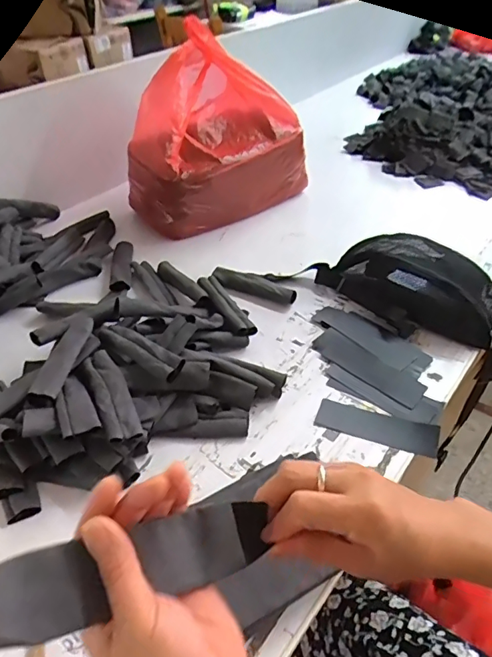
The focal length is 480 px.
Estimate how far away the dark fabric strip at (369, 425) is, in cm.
60.8
